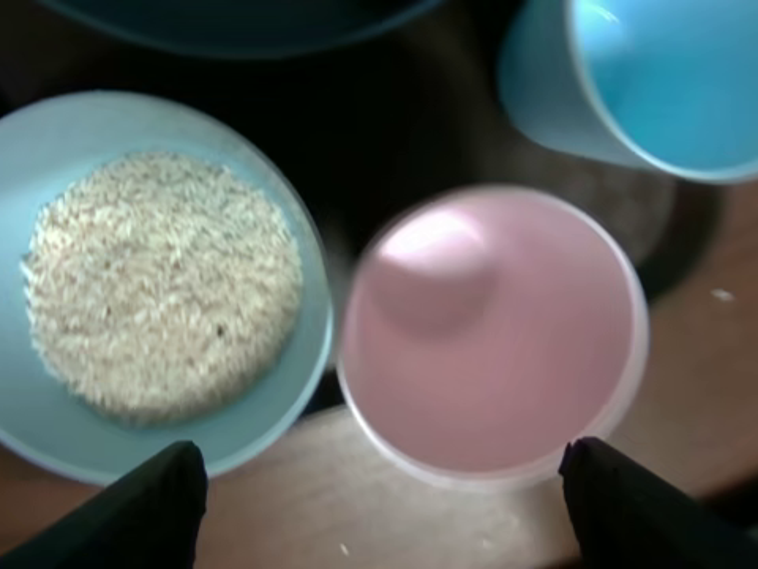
Input: Does the light blue cup at <75, 131> appear on the right-hand side relative to the gripper? Return a boolean.
Output: False
